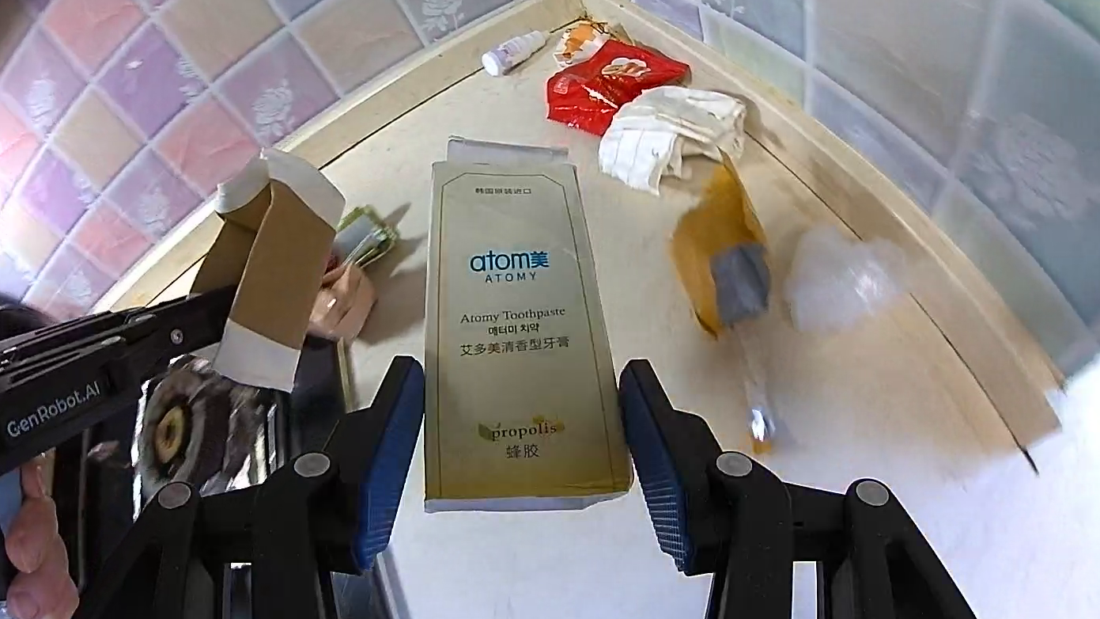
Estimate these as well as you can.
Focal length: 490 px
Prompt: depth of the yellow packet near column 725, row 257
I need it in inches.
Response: Roughly 8.0 inches.

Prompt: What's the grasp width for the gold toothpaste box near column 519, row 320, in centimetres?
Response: Around 4.4 centimetres across.

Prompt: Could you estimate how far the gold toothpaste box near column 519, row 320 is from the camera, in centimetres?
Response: Somewhere near 11.8 centimetres.

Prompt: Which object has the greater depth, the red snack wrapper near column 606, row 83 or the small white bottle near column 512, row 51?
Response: The small white bottle, I'd say.

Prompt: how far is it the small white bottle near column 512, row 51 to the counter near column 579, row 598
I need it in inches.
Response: Close to 16.4 inches.

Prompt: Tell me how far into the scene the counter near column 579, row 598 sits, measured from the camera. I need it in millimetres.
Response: Around 186 millimetres.

